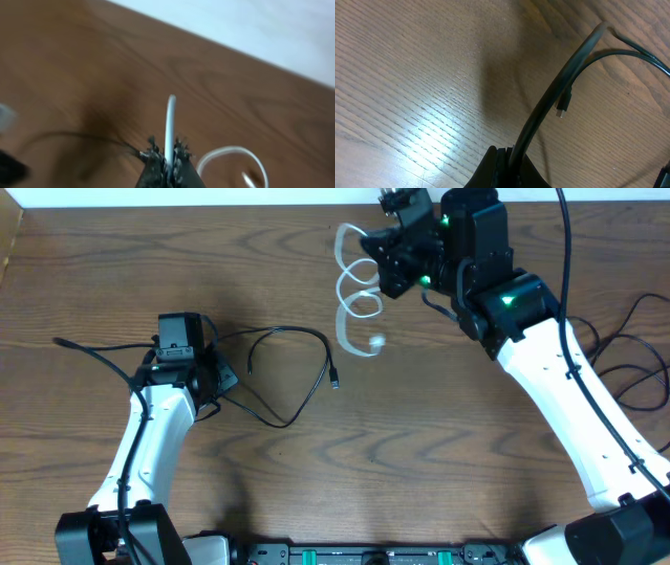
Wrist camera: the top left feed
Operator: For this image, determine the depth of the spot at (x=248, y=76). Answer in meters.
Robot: 0.498 m
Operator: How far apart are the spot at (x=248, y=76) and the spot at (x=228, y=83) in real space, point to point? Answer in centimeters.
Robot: 4.4 cm
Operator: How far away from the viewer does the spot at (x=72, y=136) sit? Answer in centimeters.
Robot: 50.2 cm
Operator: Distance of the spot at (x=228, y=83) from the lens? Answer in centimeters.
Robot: 49.8 cm
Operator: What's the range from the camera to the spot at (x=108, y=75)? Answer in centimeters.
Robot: 58.1 cm
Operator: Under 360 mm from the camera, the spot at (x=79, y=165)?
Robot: No
